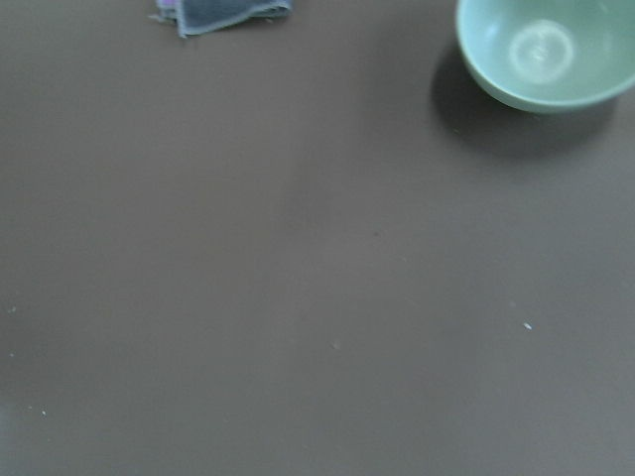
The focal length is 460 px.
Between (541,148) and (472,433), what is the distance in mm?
216

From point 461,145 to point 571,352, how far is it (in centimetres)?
17.0

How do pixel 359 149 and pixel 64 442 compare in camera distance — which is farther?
pixel 64 442

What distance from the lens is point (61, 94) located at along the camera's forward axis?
0.44 metres

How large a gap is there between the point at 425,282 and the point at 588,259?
0.12 meters

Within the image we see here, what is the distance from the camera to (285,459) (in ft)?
1.17

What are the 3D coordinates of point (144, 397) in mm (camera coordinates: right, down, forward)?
(-147, 136, 388)

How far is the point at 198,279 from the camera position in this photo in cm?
39.0

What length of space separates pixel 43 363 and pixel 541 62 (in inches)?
19.20

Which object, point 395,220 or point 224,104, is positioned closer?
point 395,220

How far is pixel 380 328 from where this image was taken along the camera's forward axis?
1.156ft

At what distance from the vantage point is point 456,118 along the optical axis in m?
0.36

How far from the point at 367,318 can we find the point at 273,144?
0.541ft

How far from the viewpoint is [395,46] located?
1.235 feet

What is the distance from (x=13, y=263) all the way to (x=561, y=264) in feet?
1.56

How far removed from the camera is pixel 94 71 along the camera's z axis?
43.9cm

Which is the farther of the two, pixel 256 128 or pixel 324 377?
pixel 256 128

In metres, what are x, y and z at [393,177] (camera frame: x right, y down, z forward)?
(0.059, -0.047, 0.364)

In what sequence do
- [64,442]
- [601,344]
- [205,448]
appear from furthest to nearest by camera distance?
[64,442], [205,448], [601,344]

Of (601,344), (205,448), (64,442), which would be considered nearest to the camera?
(601,344)

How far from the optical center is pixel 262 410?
0.36 m

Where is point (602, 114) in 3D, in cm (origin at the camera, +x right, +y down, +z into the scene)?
(20.9, -9.0, 33.6)

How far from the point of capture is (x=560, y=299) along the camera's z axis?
0.33 metres
